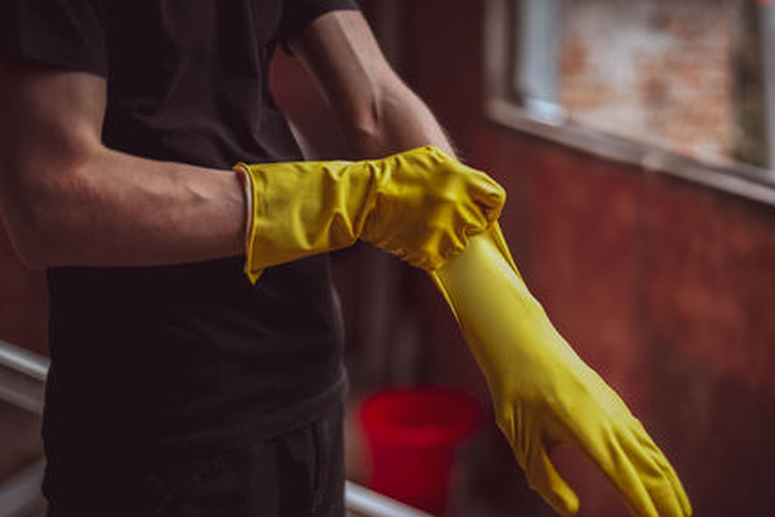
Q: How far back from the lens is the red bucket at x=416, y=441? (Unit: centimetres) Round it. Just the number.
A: 258
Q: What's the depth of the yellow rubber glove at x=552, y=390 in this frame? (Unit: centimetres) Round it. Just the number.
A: 120
